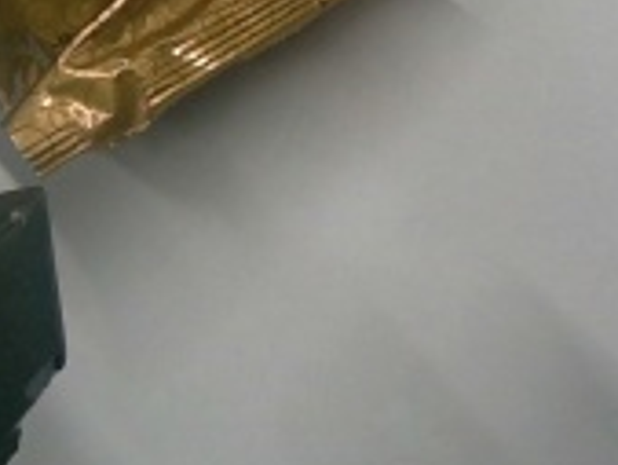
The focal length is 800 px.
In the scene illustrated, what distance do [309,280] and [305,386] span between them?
0.063 ft

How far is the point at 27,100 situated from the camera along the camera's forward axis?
129 millimetres

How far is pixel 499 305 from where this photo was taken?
0.460 ft

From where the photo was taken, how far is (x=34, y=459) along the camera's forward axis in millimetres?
137

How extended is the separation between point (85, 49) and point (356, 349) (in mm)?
67

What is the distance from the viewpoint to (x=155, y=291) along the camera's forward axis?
14.8 centimetres

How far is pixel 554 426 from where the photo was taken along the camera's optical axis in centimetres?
13.1

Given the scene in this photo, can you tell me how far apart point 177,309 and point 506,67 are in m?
0.082

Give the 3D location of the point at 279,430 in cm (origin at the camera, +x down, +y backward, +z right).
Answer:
(3.2, -13.5, -0.4)

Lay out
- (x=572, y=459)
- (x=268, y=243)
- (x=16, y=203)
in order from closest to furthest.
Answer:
(x=16, y=203) → (x=572, y=459) → (x=268, y=243)

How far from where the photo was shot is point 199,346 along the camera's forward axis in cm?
14.3

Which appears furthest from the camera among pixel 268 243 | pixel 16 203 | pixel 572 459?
pixel 268 243

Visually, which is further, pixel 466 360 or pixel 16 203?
pixel 466 360

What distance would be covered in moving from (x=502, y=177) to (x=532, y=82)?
24 mm

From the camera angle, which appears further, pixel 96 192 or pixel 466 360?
pixel 96 192

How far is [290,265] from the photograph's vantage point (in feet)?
0.483

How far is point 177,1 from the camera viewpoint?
0.131 meters

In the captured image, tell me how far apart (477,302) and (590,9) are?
7.3 cm

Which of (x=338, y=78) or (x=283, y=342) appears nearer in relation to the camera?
(x=283, y=342)

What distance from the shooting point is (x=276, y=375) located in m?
0.139

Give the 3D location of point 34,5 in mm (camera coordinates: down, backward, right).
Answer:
(-38, -135, -46)

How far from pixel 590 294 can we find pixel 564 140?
0.032m

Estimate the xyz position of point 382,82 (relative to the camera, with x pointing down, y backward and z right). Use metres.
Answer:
(-0.031, -0.163, 0.015)
